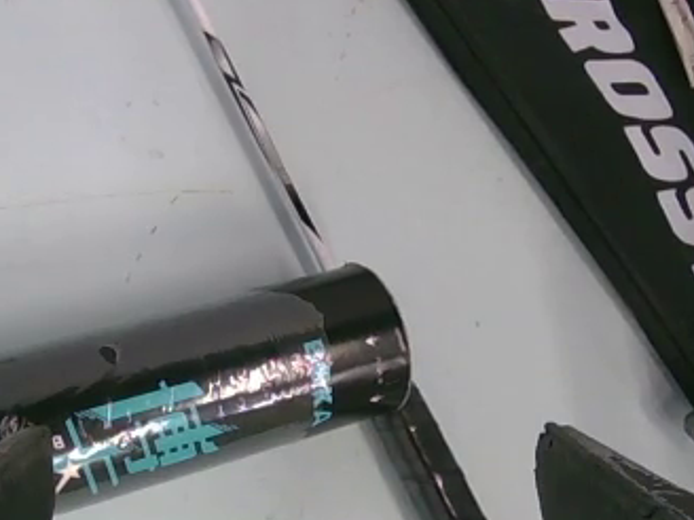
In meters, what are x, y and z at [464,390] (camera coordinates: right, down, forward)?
(0.058, 0.064, 0.407)

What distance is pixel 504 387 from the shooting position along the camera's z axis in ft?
1.361

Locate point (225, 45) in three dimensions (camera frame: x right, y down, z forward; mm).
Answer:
(-62, -108, 431)

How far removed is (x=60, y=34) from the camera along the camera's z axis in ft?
1.310

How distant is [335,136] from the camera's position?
43.4cm

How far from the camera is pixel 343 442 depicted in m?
0.375

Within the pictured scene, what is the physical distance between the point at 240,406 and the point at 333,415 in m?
0.042

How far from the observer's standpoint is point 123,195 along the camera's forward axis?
1.251 ft

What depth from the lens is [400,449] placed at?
373 millimetres

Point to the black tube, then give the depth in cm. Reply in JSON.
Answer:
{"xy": [153, 406], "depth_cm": 28.7}

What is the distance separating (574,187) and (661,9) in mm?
159

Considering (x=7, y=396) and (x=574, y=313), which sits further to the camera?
(x=574, y=313)

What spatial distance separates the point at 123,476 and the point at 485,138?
0.279m

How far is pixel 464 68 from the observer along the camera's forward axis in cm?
47.3

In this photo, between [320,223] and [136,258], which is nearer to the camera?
[136,258]

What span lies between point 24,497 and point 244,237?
0.271 metres

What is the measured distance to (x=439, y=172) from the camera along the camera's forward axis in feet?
1.474
